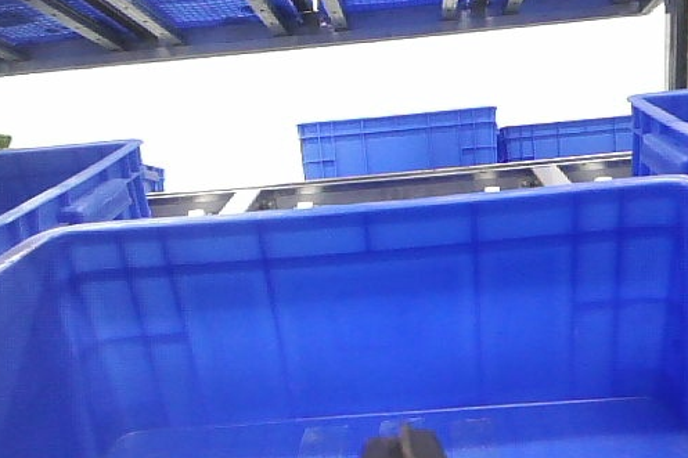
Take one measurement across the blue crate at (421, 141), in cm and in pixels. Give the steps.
Real size ≈ 41.8 cm
Edges: (303, 152), (496, 134)
Apparent size = sqrt((496 - 303)^2 + (152 - 134)^2) = 194 px
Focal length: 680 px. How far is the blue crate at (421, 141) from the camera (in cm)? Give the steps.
Distance from the camera = focal length * real size / apparent size = 680 * 41.8 / 194 = 146.5 cm
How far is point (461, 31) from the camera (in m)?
1.960
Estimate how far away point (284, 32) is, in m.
1.948
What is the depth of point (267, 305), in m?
0.464
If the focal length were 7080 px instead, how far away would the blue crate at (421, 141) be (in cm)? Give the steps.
Distance from the camera = focal length * real size / apparent size = 7080 * 41.8 / 194 = 1525.5 cm
